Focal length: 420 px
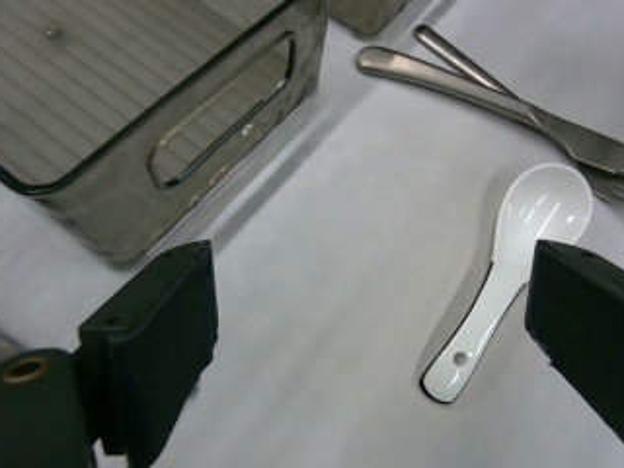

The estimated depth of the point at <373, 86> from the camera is 250 millimetres.
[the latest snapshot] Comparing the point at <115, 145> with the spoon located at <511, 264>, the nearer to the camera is the point at <115, 145>.
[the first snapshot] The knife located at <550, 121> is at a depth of 240 millimetres.
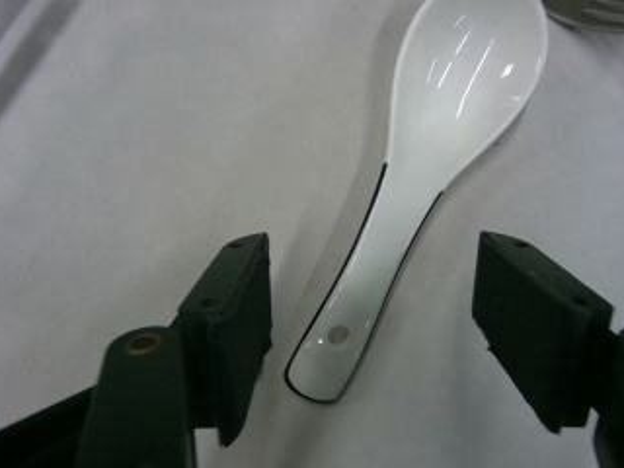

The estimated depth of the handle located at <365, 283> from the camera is 127 millimetres.
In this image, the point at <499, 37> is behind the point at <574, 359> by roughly 60 millimetres.
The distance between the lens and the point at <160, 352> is 62 millimetres.
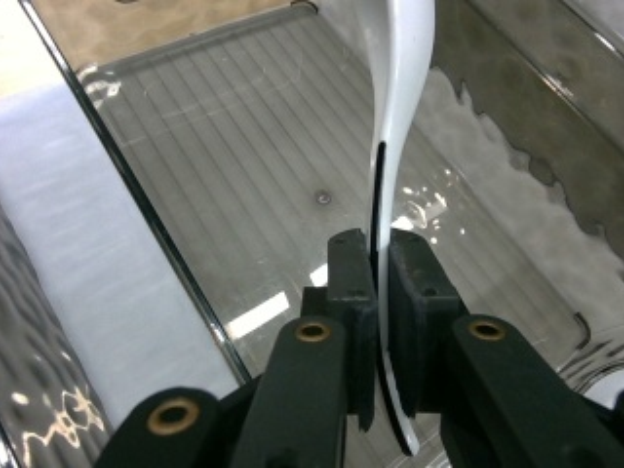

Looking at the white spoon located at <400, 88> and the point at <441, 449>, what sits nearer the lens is the white spoon located at <400, 88>.
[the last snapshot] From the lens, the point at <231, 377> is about 172 millimetres away.
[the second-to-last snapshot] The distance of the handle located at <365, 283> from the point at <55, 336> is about 89 millimetres.
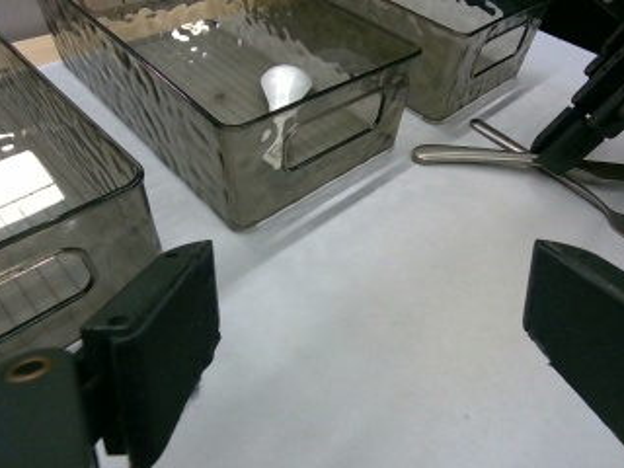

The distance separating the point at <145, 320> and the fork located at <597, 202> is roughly 322 millimetres.
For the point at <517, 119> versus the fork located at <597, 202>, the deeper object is the point at <517, 119>.
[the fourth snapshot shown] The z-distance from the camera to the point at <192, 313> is 85 millimetres.
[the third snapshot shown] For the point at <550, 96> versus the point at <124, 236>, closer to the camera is the point at <550, 96>.
